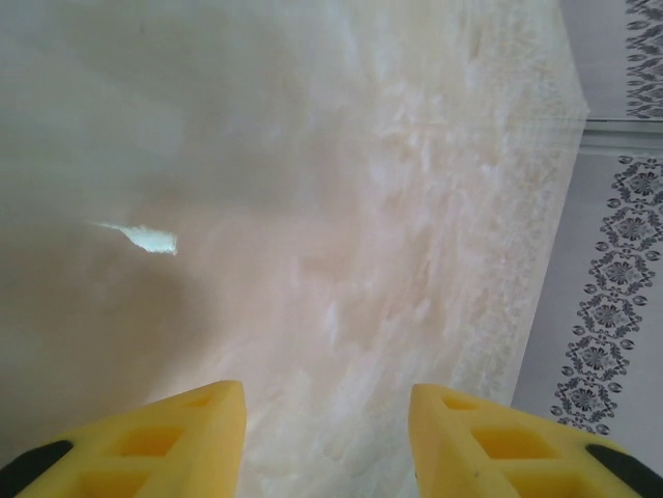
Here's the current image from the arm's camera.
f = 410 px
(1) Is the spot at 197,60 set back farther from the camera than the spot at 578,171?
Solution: No.
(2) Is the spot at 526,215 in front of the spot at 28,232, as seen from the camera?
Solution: No.
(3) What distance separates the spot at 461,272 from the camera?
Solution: 24.6 centimetres.
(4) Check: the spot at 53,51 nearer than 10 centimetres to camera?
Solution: Yes.
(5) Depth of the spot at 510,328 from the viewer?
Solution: 39.7 centimetres.
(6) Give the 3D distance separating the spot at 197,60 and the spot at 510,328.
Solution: 39.2 centimetres.
